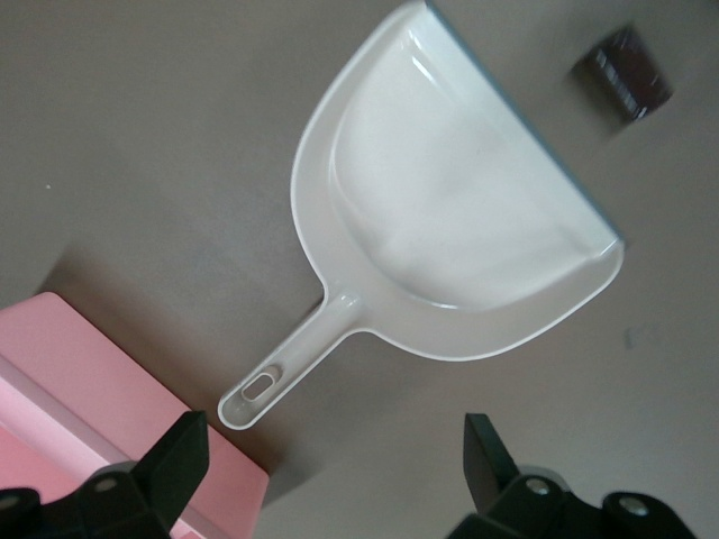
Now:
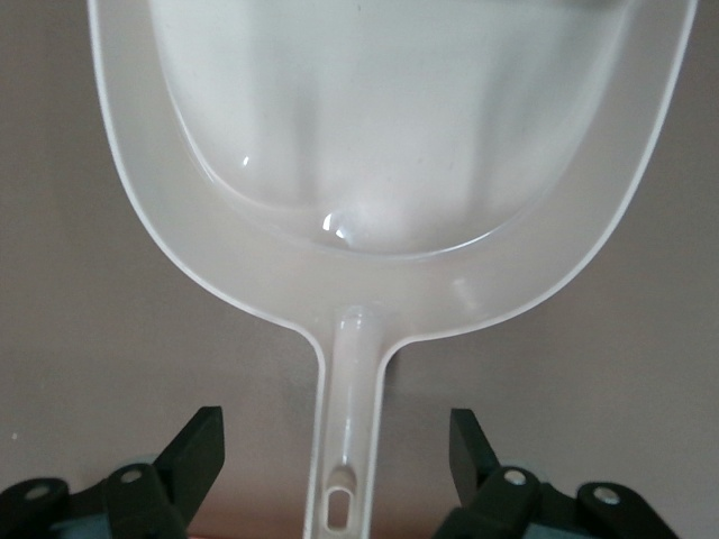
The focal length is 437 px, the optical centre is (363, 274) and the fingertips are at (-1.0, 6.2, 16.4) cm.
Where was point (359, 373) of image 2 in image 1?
[332, 327]
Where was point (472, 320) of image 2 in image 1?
[407, 344]
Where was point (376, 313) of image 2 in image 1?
[362, 305]
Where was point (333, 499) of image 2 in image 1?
[261, 379]
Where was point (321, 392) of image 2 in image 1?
[307, 323]
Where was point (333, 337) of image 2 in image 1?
[332, 298]
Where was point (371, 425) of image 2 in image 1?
[315, 359]
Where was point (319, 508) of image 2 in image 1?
[251, 379]
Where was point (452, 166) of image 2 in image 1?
[454, 260]
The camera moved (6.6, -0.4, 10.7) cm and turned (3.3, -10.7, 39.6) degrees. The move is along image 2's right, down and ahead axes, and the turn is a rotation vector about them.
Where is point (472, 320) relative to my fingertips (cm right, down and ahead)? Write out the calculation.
Same point in image 1: (407, 344)
Lens distortion: small
With the camera's turn undone = (407, 344) rotated by (-3.3, 10.7, -39.6) degrees = (532, 297)
Disparity in x = 532 - 472 = 60 px
Pixels from centre = 532 - 363 = 169 px
Depth = (focal length * move right - pixels from centre * move ahead) / disparity = (437 * 6.6 - 169 * 10.7) / 60 = (2884.2 - 1808.3) / 60 = 1075.9 / 60 = 17.9 cm
Right of the camera = (x - centre x) * depth / focal length = (472 - 363) * 17.9 / 437 = 4.5 cm
Down from the camera = (y - centre y) * depth / focal length = (320 - 274) * 17.9 / 437 = 1.9 cm
Offset = (right, down, depth) - fingertips = (4.5, 1.9, 17.9) - (-1.0, 6.2, 16.4) = (5.5, -4.3, 1.5) cm
Would the fingertips close on that exact spot? no
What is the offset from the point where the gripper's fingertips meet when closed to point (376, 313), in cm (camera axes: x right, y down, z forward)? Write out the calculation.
Same point in image 1: (362, 305)
Lens distortion: small
With the camera's turn undone = (362, 305) rotated by (-3.3, 10.7, -39.6) degrees = (468, 295)
Disparity in x = 468 - 376 = 92 px
Pixels from centre = 468 - 363 = 105 px
Depth = (focal length * move right - pixels from centre * move ahead) / disparity = (437 * 6.6 - 105 * 10.7) / 92 = (2884.2 - 1123.5) / 92 = 1760.7 / 92 = 19.1 cm
Right of the camera = (x - centre x) * depth / focal length = (376 - 363) * 19.1 / 437 = 0.6 cm
Down from the camera = (y - centre y) * depth / focal length = (313 - 274) * 19.1 / 437 = 1.7 cm
Offset = (right, down, depth) - fingertips = (0.6, 1.7, 19.1) - (-1.0, 6.2, 16.4) = (1.6, -4.5, 2.7) cm
Would the fingertips close on that exact spot? no
